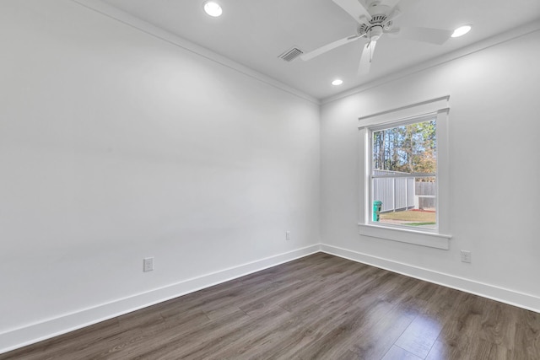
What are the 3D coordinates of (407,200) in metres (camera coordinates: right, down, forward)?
(1.90, 0.28, 3.11)

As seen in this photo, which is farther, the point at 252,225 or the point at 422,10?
the point at 252,225

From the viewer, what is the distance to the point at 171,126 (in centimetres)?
232

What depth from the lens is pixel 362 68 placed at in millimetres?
2301

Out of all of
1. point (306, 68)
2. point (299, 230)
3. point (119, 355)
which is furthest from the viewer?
point (299, 230)

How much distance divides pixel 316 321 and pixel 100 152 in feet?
7.69

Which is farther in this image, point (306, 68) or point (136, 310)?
point (306, 68)

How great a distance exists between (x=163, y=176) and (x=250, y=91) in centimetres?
159

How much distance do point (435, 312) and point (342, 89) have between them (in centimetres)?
308

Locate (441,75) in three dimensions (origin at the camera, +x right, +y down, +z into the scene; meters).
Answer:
(2.04, -1.24, 2.67)

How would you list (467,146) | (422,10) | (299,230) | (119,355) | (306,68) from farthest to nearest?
(299,230), (306,68), (467,146), (422,10), (119,355)

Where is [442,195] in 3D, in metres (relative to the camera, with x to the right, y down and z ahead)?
(2.03, 0.18, 2.64)

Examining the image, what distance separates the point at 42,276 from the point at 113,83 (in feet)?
5.37

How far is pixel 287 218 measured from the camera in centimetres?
342

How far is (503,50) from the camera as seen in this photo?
2271 millimetres

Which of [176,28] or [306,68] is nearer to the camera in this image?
[176,28]

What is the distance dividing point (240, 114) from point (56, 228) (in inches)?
83.1

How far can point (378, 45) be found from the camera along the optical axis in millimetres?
2473

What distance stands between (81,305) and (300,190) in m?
2.86

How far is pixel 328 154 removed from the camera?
3861mm

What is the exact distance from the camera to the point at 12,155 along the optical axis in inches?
62.6

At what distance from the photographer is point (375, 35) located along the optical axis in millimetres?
1893

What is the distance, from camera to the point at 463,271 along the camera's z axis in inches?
97.7
